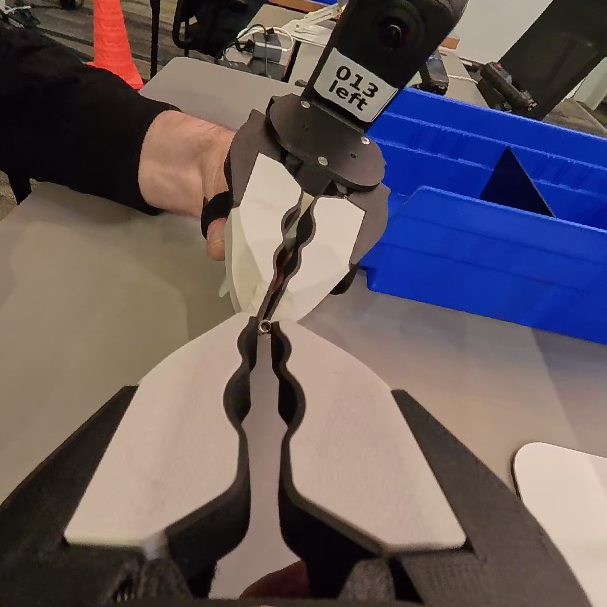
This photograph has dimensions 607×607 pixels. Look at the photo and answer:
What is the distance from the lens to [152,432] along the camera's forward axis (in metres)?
0.079

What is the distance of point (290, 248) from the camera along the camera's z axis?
0.234 meters

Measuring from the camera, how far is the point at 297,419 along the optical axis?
87mm

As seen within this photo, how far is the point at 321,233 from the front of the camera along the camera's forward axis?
0.204 meters

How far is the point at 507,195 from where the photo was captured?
0.448 metres

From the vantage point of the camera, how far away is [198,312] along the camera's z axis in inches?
11.60

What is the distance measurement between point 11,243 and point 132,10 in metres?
4.350

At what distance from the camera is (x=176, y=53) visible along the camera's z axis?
310.4cm

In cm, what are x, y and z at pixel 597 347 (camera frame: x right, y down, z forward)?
(25.4, 4.2, 38.5)

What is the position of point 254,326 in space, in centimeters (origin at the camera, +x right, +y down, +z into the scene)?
(-1.5, 0.8, 12.2)

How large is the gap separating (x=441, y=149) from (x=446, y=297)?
0.197 meters

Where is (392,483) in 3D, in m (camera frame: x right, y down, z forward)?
(0.016, 0.033, 0.073)

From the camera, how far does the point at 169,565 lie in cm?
5.5

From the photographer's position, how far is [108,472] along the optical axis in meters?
0.069
